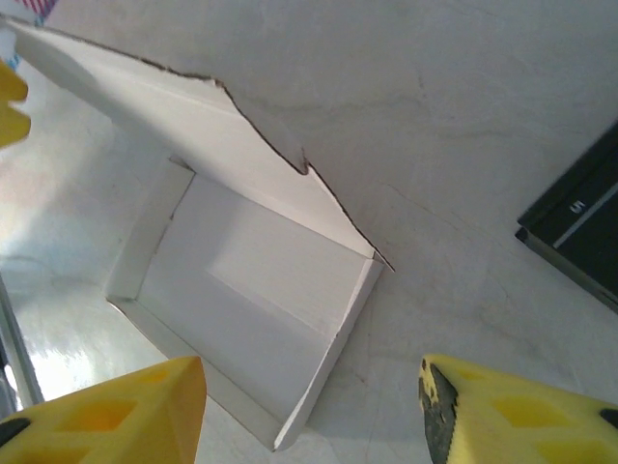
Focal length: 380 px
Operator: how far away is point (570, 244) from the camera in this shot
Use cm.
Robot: 16.8 centimetres
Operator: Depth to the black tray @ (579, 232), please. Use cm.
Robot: 16.7 centimetres
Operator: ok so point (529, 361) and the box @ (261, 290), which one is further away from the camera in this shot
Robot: The box @ (261, 290)
